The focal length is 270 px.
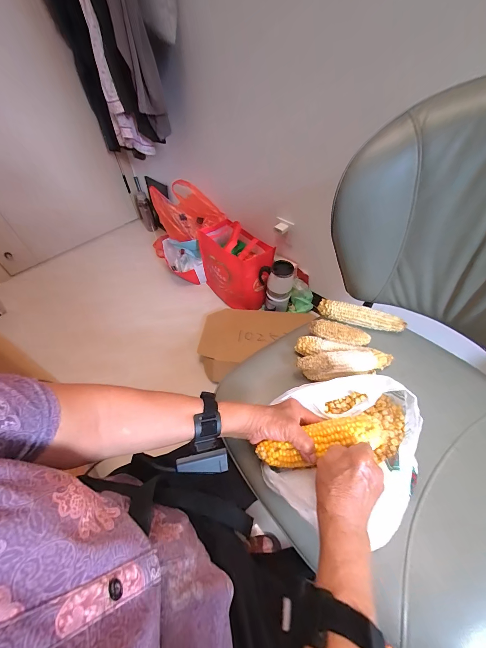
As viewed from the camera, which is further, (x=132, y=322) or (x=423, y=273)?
(x=132, y=322)

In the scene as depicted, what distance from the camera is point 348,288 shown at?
0.593 metres

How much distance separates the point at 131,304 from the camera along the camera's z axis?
1473mm

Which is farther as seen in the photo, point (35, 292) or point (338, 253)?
point (35, 292)

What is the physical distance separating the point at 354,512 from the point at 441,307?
0.422 m

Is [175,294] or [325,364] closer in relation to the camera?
[325,364]

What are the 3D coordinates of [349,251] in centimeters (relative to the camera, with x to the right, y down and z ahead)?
(21.4, -14.7, 53.8)

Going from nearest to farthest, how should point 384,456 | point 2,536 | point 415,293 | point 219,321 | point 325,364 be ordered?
1. point 2,536
2. point 384,456
3. point 325,364
4. point 415,293
5. point 219,321

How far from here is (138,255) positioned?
5.408 ft

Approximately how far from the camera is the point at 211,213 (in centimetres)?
122.3

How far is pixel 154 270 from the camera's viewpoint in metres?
1.568

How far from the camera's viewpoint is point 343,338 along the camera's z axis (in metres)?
0.493

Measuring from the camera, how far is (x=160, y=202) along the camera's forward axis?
123.3 centimetres

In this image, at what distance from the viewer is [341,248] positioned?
0.534 meters

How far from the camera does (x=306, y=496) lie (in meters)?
0.348

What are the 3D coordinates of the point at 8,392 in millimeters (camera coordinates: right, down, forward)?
(-187, 55, 213)

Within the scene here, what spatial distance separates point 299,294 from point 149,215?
3.407 feet

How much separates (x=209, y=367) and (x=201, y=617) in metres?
0.705

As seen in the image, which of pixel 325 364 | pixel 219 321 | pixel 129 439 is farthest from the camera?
pixel 219 321

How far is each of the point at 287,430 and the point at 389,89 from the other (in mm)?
1113

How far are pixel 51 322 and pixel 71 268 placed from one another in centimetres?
36.4

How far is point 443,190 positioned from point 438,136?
0.077 m

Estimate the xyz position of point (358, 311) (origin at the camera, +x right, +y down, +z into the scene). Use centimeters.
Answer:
(24.0, -2.6, 55.6)
